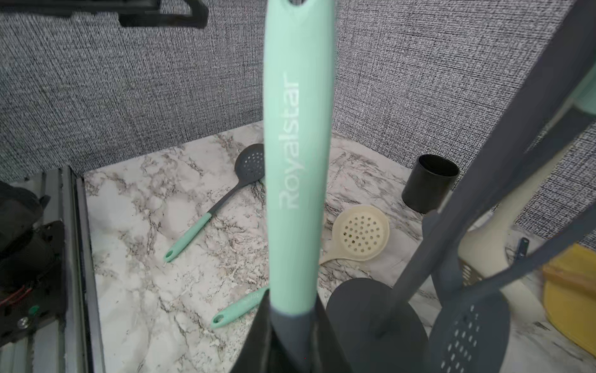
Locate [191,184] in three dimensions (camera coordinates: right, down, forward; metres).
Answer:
(-0.264, -0.006, 0.518)

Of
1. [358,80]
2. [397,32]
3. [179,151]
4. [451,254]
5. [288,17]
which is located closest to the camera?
[288,17]

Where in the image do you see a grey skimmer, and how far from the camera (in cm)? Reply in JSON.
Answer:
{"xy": [248, 161], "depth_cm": 55.5}

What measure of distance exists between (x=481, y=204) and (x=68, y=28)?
77.3cm

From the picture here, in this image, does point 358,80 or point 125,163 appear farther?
point 358,80

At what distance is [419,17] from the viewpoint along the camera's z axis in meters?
0.512

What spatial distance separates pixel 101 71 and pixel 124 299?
0.523 m

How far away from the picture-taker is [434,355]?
0.170 meters

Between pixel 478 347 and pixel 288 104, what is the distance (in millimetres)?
263

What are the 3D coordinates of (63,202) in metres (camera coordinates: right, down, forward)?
(-0.507, 0.033, 0.444)

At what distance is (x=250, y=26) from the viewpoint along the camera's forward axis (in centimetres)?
69.0

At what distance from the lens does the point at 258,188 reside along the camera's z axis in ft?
1.718

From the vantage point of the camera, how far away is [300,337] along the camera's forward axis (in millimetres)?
69

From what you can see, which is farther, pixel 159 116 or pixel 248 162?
pixel 159 116

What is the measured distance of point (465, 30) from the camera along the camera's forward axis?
46.1 cm

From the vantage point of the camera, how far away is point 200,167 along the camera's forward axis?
22.45 inches

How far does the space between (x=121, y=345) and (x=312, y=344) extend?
0.345 metres

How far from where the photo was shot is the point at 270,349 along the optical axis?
6.8cm
